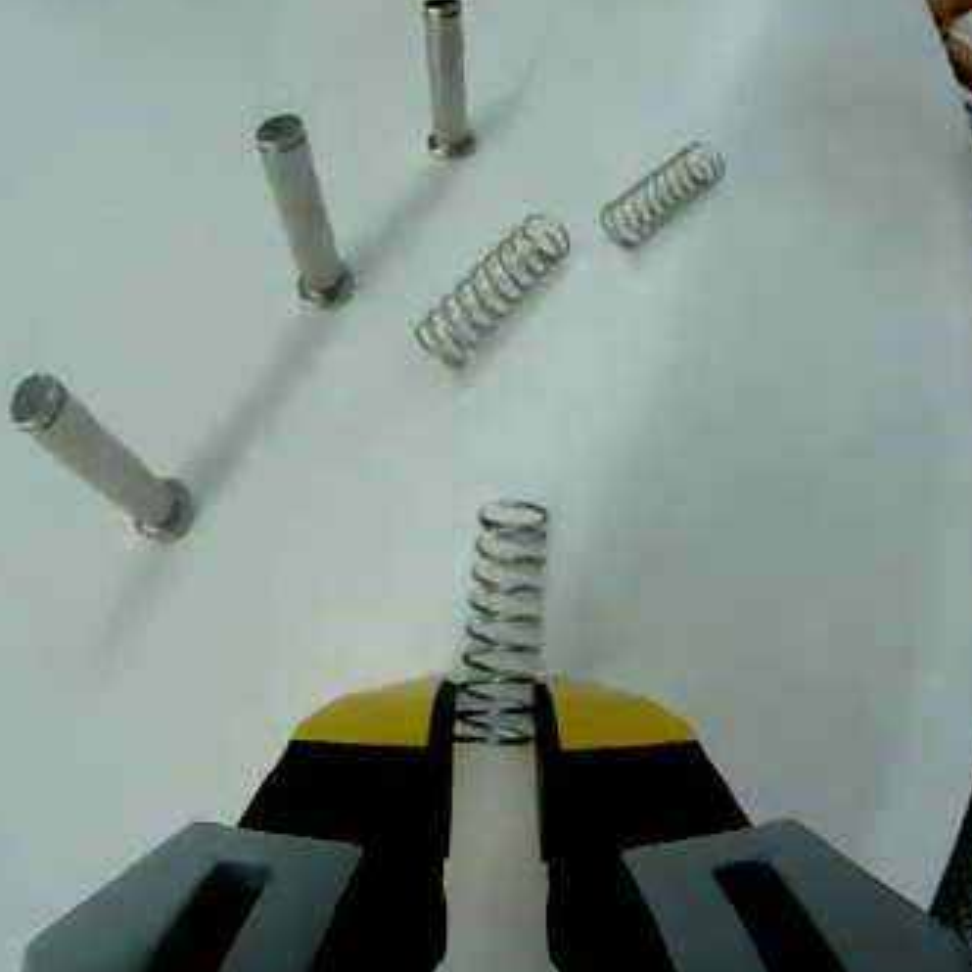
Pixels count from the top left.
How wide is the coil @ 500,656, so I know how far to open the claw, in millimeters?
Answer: 16 mm
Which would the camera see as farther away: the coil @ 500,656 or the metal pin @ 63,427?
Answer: the coil
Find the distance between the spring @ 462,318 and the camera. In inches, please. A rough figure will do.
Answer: 7 in
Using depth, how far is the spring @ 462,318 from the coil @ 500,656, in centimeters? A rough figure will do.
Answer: 9 cm
